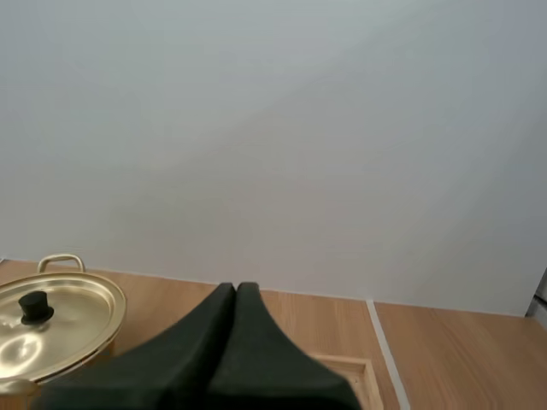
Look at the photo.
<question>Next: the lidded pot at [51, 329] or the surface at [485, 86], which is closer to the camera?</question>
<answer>The lidded pot at [51, 329] sits closer.</answer>
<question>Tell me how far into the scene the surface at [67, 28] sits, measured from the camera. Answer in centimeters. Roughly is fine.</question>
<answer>It's 42 centimeters away.</answer>
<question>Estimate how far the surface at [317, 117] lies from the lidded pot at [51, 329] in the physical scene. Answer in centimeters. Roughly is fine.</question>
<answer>roughly 39 centimeters</answer>
